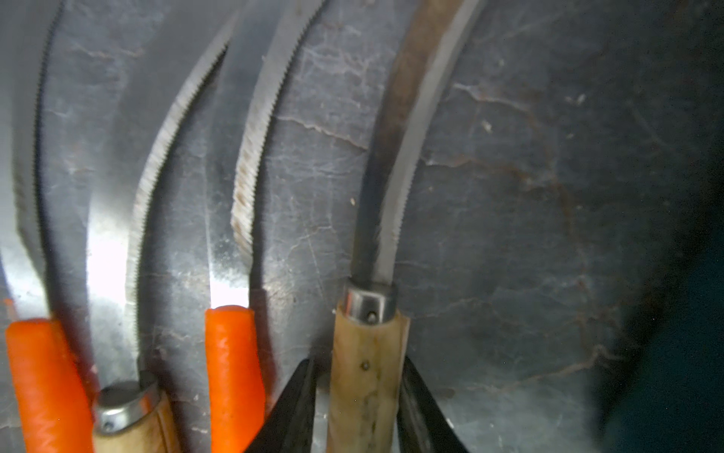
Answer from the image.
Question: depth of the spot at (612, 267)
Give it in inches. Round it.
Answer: around 3 inches

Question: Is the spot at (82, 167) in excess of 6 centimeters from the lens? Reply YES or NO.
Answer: YES

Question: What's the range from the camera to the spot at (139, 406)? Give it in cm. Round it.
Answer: around 9 centimeters

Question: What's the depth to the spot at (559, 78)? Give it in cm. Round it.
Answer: around 7 centimeters

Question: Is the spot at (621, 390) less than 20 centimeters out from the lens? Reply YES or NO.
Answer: YES

